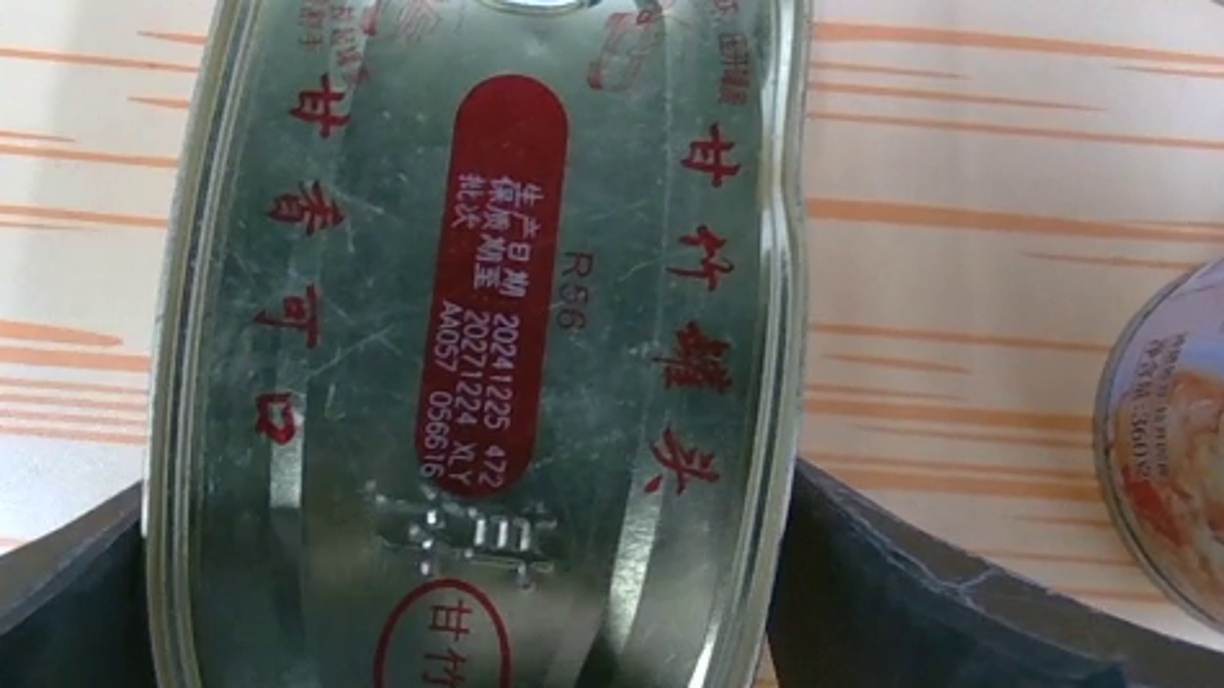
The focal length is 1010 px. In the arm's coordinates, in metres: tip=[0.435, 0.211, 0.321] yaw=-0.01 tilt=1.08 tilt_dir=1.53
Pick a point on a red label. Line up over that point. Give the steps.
Red label: at (506, 184)
Spot straight below the gripper: (484, 482)
Error right in the picture ~ 0.001 m
Error up in the picture ~ 0.029 m
Picture right, in the arm's axes = (cos(yaw), sin(yaw)) = (cos(-0.01), sin(-0.01)) = (1.000, -0.010)
Picture up, in the arm's axes = (-sin(yaw), cos(yaw)) = (0.010, 1.000)
Move = error right * picture right + error up * picture up = 0.001 * (1.000, -0.010) + 0.029 * (0.010, 1.000) = (0.001, 0.029) m
Target = tip + move = (0.435, 0.211) + (0.001, 0.029) = (0.436, 0.240) m
Length of the move = sqrt(0.001**2 + 0.029**2) = 0.029 m
Lined up before the move (within 0.02 m)? 0.029 >= 0.02, so no
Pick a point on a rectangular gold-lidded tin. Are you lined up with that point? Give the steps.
Rectangular gold-lidded tin: at (483, 325)
Spot straight below the gripper: (484, 482)
Error right in the picture ~ -0.002 m
Error up in the picture ~ 0.014 m
Picture right, in the arm's axes = (cos(yaw), sin(yaw)) = (cos(-0.01), sin(-0.01)) = (1.000, -0.010)
Picture up, in the arm's axes = (-sin(yaw), cos(yaw)) = (0.010, 1.000)
Move = error right * picture right + error up * picture up = -0.002 * (1.000, -0.010) + 0.014 * (0.010, 1.000) = (-0.002, 0.014) m
Target = tip + move = (0.435, 0.211) + (-0.002, 0.014) = (0.433, 0.225) m
Length of the move = sqrt((-0.002)**2 + 0.014**2) = 0.014 m
Lined up (within 0.02 m)? 0.014 < 0.02, so yes
